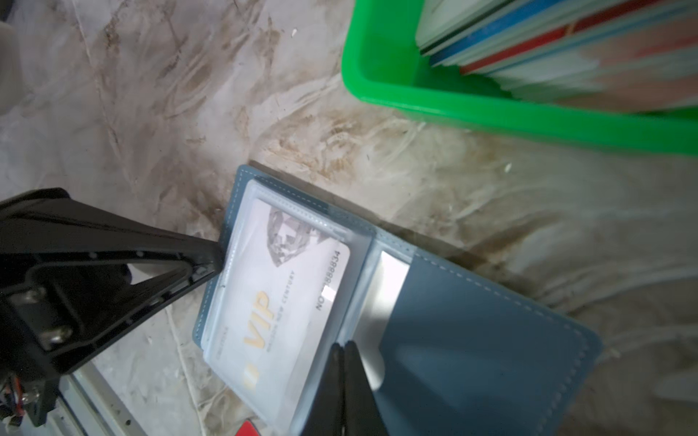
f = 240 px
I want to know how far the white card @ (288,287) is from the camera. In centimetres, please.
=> 10.5
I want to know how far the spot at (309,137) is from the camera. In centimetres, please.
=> 12.1
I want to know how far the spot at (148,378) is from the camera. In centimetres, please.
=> 17.6
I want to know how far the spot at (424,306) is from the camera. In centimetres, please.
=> 8.8
